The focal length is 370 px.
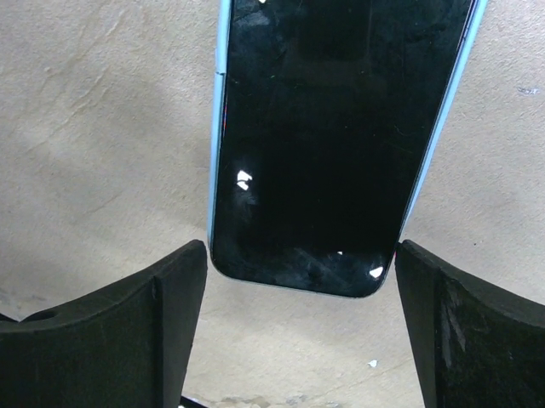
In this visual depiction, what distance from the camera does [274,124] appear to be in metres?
0.122

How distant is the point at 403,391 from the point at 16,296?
0.705 feet

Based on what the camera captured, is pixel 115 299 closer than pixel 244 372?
Yes

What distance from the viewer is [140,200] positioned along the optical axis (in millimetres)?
160

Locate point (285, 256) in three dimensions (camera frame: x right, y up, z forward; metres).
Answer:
(0.005, -0.020, 0.143)

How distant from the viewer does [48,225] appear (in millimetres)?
171

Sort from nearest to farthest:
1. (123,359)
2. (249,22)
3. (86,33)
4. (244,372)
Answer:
(123,359) < (249,22) < (86,33) < (244,372)

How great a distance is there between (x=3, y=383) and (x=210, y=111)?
10.3cm

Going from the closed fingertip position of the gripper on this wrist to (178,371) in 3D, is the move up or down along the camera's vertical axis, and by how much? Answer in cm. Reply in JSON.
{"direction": "down", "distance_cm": 3.5}

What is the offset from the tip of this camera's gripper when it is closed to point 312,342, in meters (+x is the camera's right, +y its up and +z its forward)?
(0.010, -0.056, 0.045)

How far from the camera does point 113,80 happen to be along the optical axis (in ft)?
0.447

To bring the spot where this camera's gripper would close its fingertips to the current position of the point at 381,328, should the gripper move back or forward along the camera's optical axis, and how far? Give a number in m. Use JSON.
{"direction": "forward", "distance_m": 0.036}

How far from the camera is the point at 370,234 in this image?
5.33 inches

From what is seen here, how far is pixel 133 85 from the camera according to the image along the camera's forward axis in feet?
0.448

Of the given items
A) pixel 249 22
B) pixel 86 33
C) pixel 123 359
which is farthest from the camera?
pixel 86 33

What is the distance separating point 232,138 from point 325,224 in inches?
1.78

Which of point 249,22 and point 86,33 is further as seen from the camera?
point 86,33

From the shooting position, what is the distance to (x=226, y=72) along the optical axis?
0.382 feet

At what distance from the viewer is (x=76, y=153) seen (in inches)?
5.98

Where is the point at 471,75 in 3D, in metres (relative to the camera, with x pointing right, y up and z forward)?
(0.069, 0.045, 0.122)

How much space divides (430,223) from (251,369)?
5.08 inches

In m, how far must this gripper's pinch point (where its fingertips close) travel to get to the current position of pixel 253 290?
0.044

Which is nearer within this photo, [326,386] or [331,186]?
[331,186]

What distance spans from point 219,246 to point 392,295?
0.288 feet

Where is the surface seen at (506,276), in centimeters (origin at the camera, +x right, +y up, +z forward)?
(10.9, -3.4, 16.1)

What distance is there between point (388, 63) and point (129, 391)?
112 mm

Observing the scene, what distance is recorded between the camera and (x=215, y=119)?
0.126 metres
